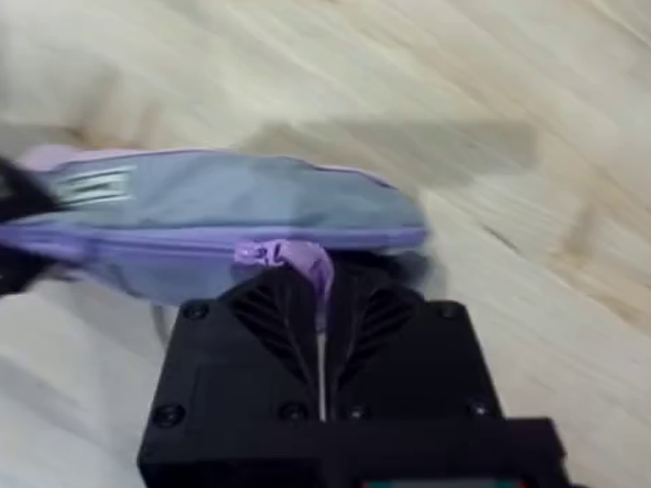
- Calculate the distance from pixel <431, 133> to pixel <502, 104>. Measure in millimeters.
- Roughly 44 mm in a straight line.
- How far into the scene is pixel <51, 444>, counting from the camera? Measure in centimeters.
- Its depth is about 31.6 cm.
